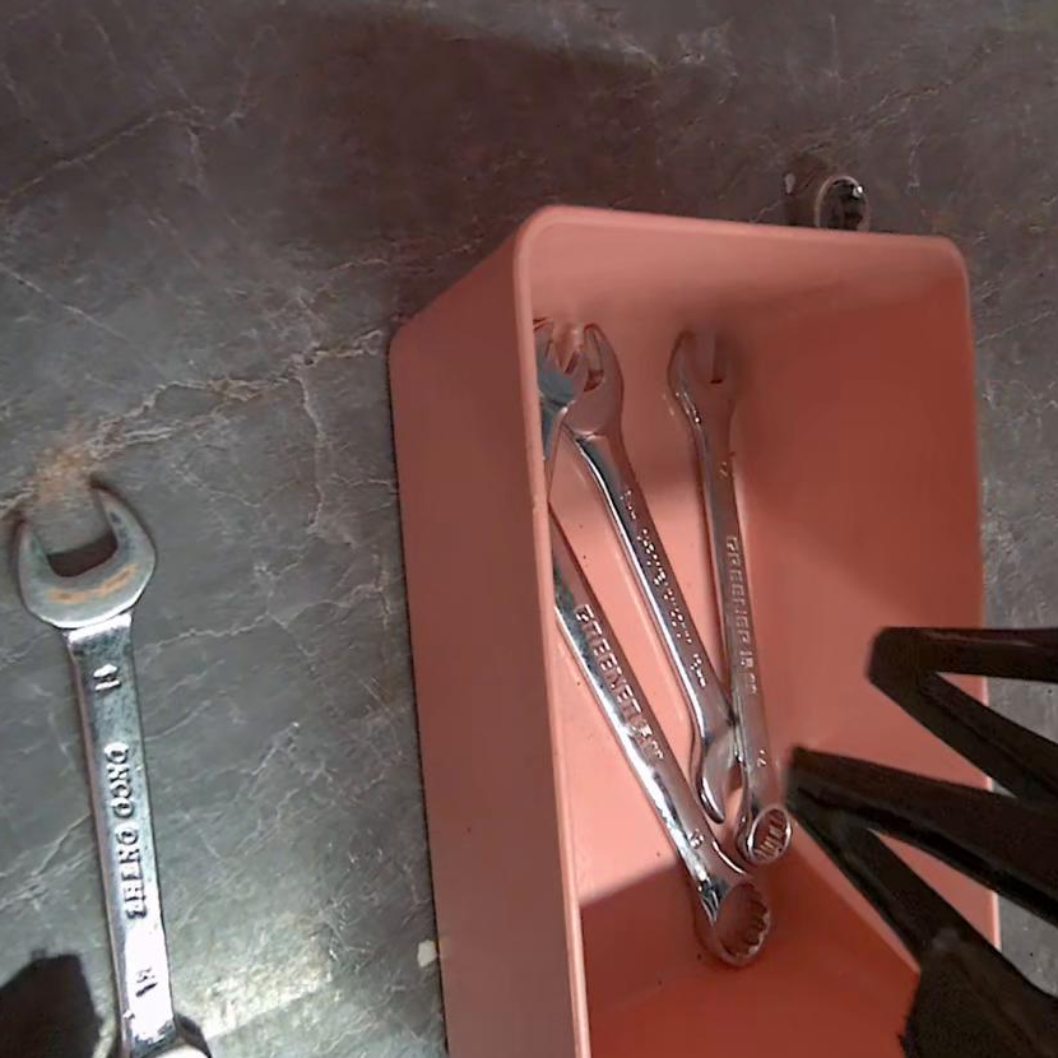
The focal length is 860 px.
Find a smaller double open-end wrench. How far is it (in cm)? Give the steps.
Location: (704, 388)
Opposite edges: (697, 342), (763, 863)
Span in pixels = sqrt((763 - 697)^2 + (863 - 342)^2) = 525 px
Real span: about 17.8 cm
Depth = focal length * real span / span in pixels = 860 * 17.8 / 525 = 29.2 cm
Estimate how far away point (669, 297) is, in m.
0.274
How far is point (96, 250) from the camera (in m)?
0.206
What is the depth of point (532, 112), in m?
0.271
